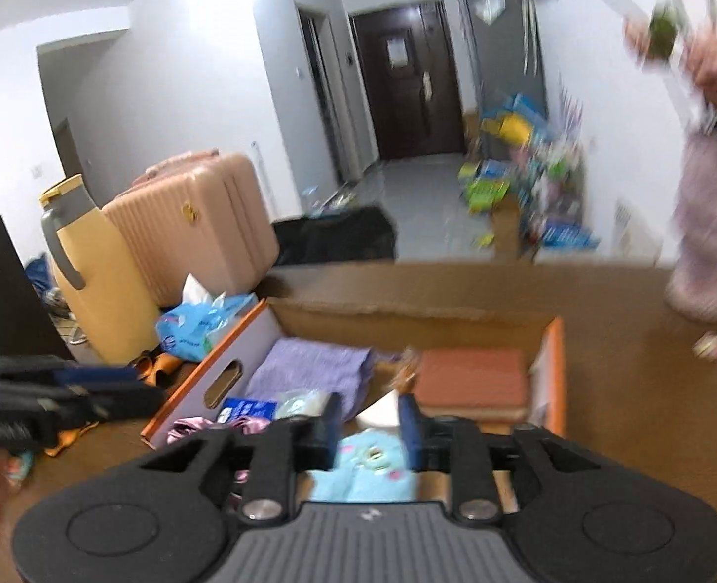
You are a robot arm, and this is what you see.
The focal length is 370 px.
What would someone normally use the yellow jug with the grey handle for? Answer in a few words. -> Holding and pouring drinks
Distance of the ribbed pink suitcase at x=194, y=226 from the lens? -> The z-distance from the camera to the ribbed pink suitcase at x=194, y=226 is 50 centimetres.
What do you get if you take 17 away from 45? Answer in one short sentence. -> Taking 17 away from 45 leaves 28.
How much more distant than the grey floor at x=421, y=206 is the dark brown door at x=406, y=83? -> From the viewpoint, the dark brown door at x=406, y=83 is farther than the grey floor at x=421, y=206 by approximately 95 centimetres.
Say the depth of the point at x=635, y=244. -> The z-distance from the camera to the point at x=635, y=244 is 98 centimetres.
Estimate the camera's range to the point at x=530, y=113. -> Measured from the camera, the point at x=530, y=113 is 196 centimetres away.
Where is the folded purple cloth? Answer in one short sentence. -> The purple cloth is inside the open cardboard box on the table.
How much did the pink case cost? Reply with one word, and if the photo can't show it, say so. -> Unknown
